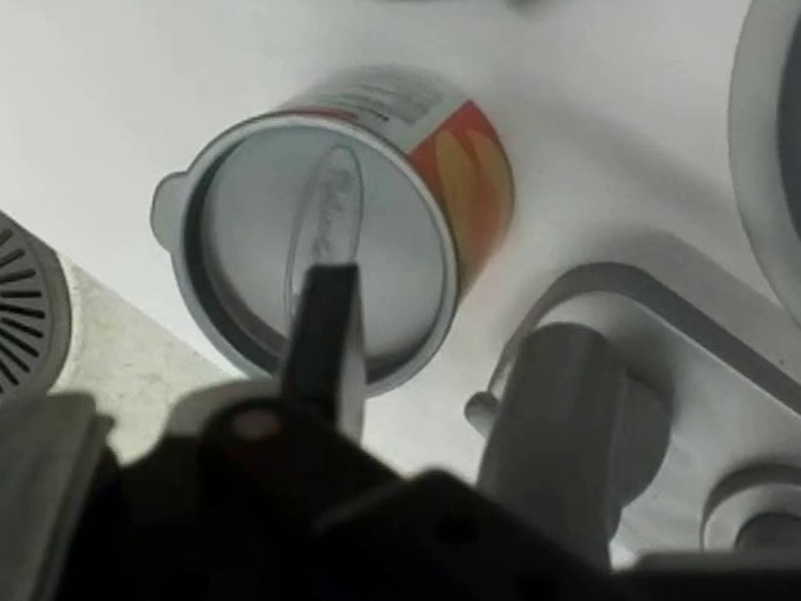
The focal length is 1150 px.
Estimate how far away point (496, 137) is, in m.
0.295
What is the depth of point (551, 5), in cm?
28.5
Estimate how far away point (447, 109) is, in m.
0.280
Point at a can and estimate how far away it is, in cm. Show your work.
Location: (365, 180)
Endpoints: (193, 314), (509, 165)
Span in the image = sqrt((509 - 193)^2 + (314 - 165)^2) = 349 px
Actual span: about 8.4 cm
Depth = focal length * actual span / span in the image = 1150 * 8.4 / 349 = 27.7 cm
